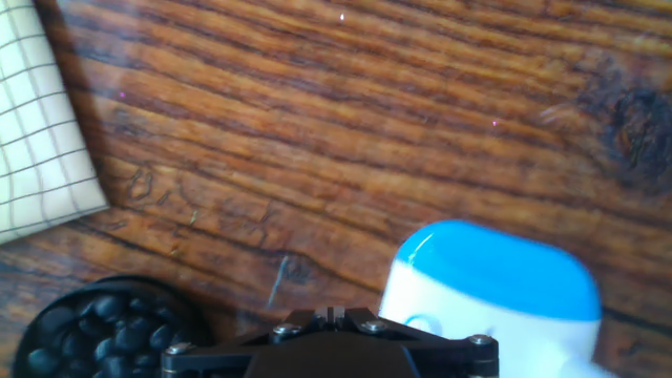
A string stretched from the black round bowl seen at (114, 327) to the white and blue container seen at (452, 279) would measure 0.237 m.
